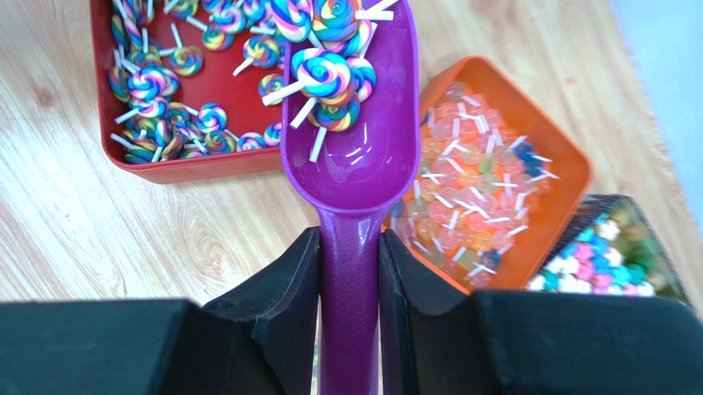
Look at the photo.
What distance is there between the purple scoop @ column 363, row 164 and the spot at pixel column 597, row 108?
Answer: approx 42.2 cm
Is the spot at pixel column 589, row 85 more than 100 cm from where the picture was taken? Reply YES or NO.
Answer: NO
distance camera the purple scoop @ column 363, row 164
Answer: It's 13.8 cm away.
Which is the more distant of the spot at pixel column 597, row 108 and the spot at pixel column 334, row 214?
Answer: The spot at pixel column 597, row 108 is deeper.
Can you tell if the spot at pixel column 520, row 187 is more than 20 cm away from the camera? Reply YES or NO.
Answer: YES
